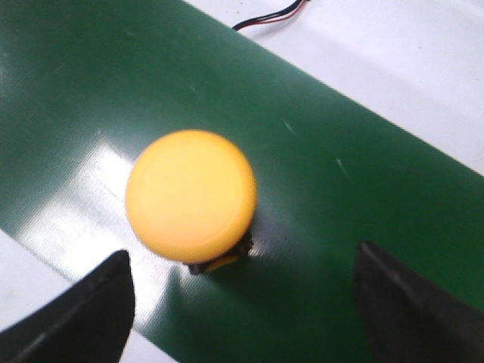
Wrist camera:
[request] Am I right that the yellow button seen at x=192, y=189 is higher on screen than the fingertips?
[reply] Yes.
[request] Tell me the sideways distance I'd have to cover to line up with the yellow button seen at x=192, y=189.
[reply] It comes to 17 millimetres to the left.
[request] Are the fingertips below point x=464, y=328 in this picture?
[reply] No.
